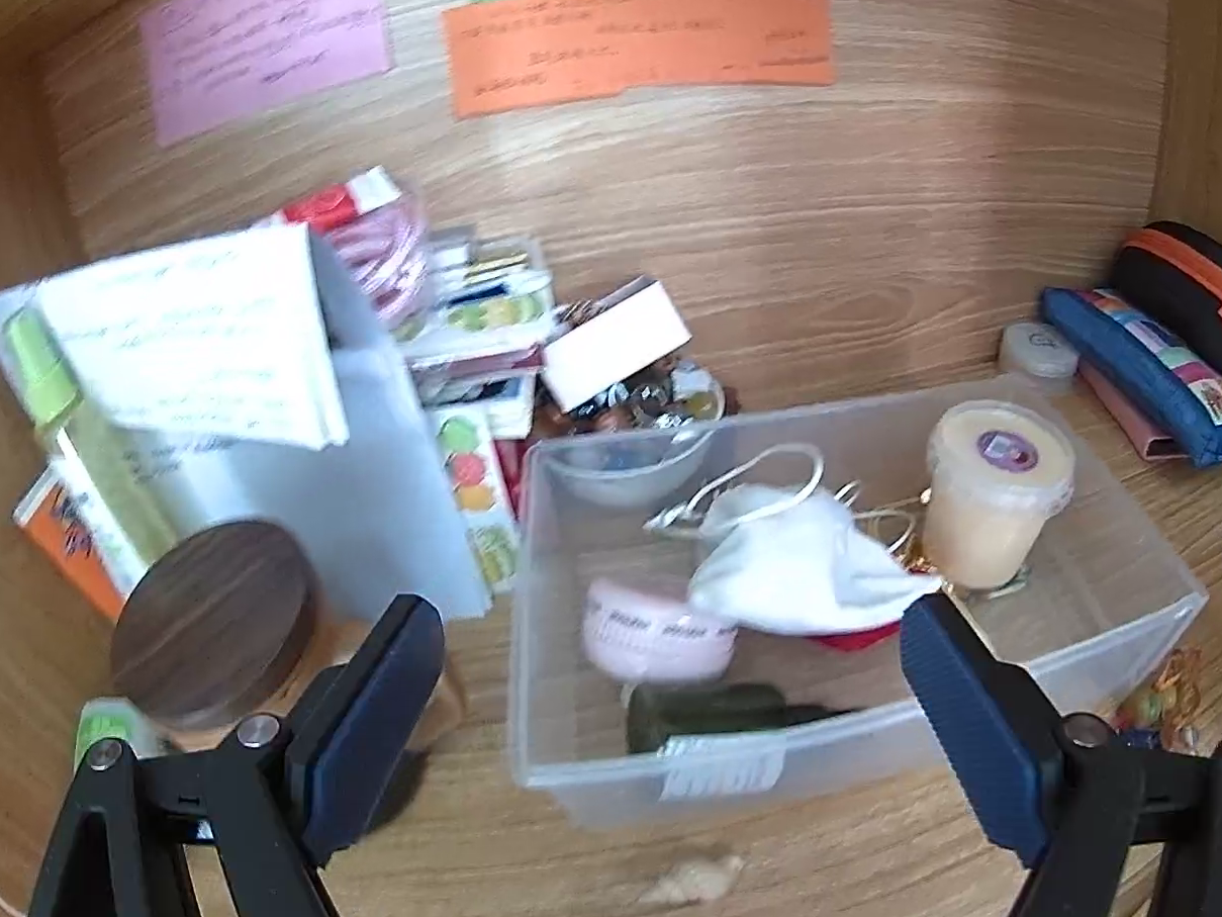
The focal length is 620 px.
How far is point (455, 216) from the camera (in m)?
0.311
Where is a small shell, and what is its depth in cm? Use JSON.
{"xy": [694, 877], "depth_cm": 17.7}
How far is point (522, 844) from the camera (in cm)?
19.9
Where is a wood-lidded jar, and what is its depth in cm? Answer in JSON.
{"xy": [214, 624], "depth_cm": 15.1}
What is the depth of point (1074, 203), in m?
0.384
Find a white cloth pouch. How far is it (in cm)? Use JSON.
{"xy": [806, 568], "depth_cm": 21.3}
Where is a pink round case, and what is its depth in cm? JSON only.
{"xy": [659, 634], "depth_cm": 21.4}
